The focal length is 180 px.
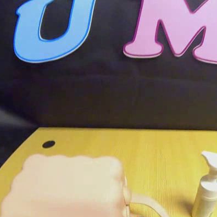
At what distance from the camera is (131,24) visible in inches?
19.34

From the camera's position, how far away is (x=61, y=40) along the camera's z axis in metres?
0.538

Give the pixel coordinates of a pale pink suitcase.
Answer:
[62, 201]

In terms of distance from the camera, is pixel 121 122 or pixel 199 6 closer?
pixel 199 6

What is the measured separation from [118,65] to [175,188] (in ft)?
1.433

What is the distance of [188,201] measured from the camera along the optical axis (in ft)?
1.022

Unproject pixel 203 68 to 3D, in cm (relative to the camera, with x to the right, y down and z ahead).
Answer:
(28.3, -15.3, 49.6)

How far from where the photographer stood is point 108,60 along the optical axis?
1.829 feet

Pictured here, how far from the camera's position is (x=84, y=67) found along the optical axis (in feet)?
1.910

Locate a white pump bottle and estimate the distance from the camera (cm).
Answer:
(209, 187), 21.7 cm

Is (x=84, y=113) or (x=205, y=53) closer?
(x=205, y=53)

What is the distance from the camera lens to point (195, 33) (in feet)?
1.481

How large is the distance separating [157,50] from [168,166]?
0.388 meters

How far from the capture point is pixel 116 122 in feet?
2.118

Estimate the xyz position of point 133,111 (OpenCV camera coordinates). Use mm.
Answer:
(86, 14, 616)

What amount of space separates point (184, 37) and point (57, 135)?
1.909 feet

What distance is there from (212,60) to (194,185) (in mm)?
425

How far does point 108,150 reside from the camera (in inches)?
21.95
